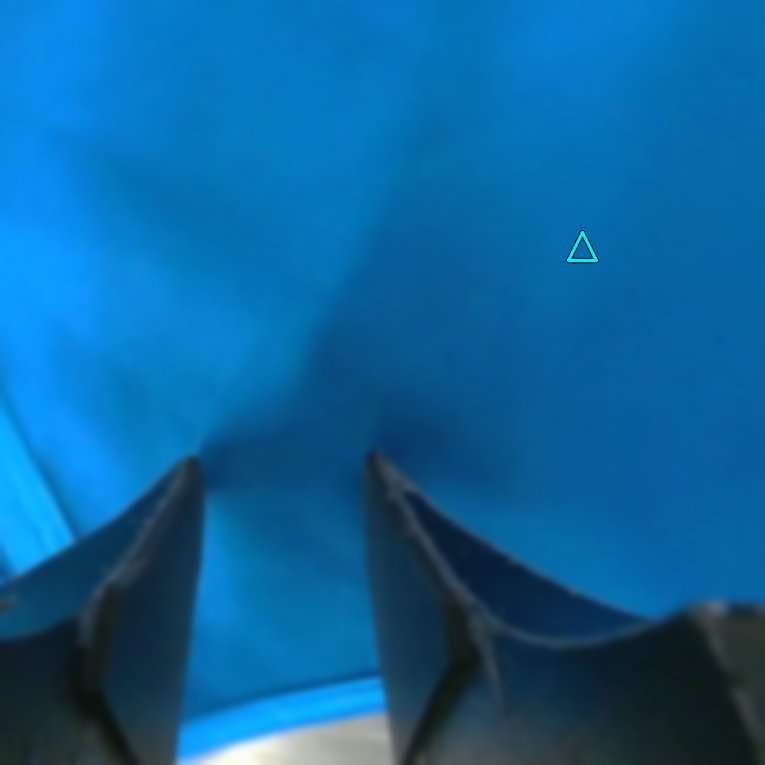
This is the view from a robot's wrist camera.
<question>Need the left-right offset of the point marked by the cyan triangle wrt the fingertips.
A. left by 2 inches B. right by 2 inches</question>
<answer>B.</answer>
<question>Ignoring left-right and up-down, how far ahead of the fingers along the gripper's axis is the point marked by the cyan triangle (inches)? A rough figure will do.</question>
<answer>1 inch</answer>
